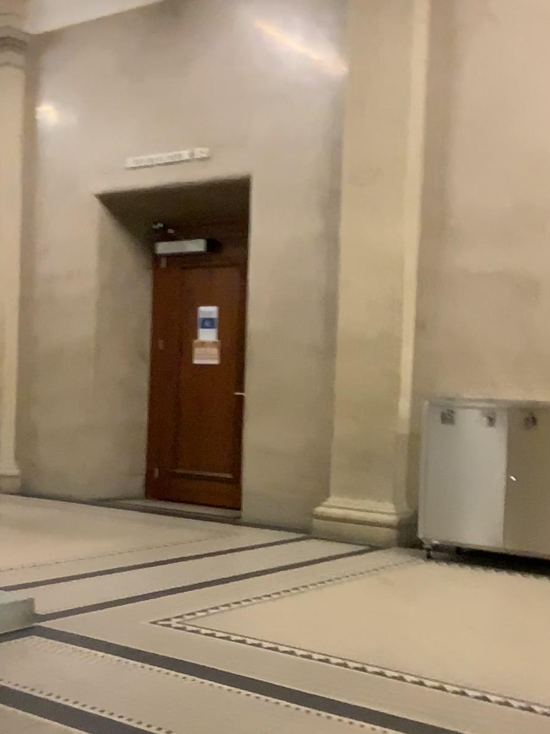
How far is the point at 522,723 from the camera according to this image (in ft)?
9.61

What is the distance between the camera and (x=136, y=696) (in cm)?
304

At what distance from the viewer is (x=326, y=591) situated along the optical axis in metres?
4.70

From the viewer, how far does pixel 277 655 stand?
3.58 meters

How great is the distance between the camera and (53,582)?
15.1 feet

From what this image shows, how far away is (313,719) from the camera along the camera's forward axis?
2.89 meters
